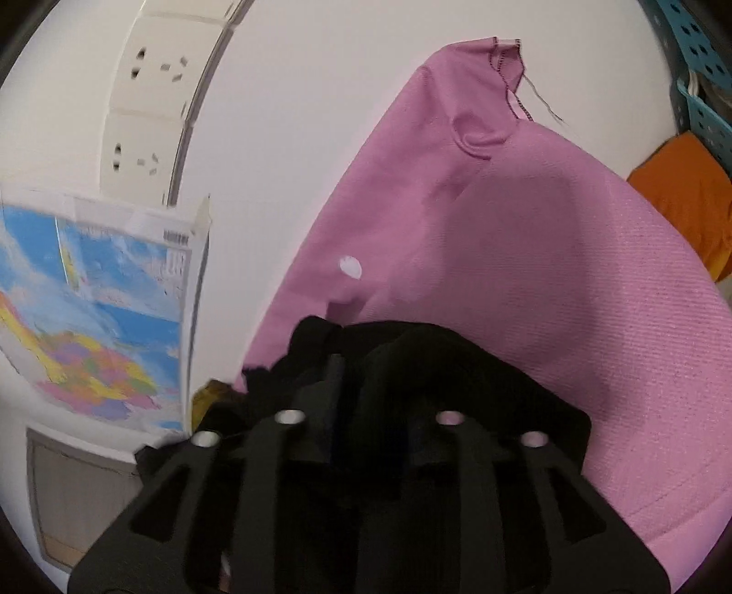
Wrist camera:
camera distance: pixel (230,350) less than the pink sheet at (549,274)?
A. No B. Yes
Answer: A
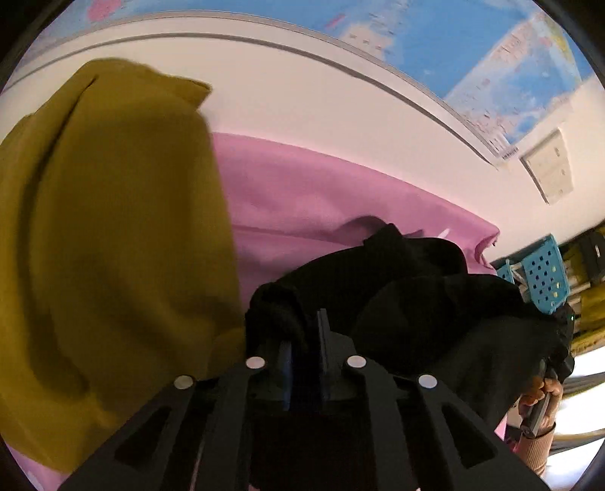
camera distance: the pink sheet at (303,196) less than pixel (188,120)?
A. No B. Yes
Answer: A
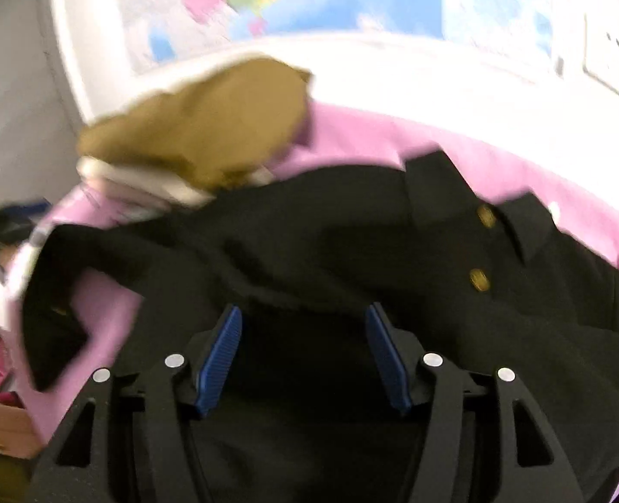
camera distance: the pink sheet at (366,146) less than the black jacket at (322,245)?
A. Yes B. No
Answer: B
